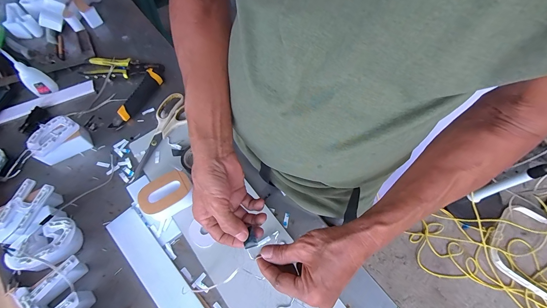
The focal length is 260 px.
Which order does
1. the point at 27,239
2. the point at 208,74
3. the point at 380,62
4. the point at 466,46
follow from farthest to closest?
the point at 27,239
the point at 208,74
the point at 380,62
the point at 466,46

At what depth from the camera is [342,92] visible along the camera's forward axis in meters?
0.25

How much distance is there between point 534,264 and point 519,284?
0.388 ft

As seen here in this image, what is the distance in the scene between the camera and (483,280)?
1.09m

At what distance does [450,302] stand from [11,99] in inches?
61.40

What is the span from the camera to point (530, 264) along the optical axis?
111.0 centimetres

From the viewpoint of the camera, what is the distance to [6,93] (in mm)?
553

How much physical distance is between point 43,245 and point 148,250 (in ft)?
0.50

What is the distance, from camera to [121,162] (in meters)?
0.49

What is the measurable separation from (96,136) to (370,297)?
1.905ft

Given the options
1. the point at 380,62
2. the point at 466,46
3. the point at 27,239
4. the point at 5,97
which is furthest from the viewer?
the point at 5,97

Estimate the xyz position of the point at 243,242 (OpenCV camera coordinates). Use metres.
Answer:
(-0.039, 0.117, 0.338)

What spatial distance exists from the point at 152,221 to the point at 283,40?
367 millimetres

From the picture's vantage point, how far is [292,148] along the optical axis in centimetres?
30.1

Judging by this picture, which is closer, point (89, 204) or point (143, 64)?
point (89, 204)

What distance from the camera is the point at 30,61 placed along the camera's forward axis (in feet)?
1.94

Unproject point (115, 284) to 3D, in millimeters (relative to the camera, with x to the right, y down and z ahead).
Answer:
(-248, 206, 403)

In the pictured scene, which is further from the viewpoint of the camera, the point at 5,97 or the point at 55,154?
the point at 5,97

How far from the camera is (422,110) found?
250 millimetres

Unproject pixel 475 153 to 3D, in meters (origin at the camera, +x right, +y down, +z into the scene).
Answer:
(0.220, -0.001, 0.282)

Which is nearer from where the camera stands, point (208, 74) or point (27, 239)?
point (208, 74)

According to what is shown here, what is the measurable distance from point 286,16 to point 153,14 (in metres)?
1.40

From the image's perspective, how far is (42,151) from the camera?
452 mm
